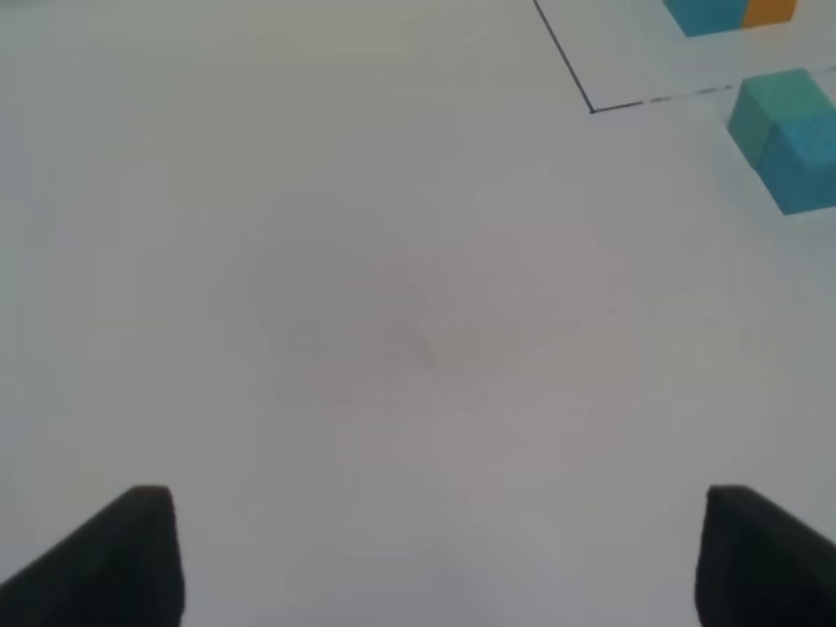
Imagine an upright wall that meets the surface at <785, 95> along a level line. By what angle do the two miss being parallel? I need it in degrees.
82
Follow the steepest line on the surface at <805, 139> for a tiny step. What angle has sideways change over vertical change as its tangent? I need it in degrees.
82
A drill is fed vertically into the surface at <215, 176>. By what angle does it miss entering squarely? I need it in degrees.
0
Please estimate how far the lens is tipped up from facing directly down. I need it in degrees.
37
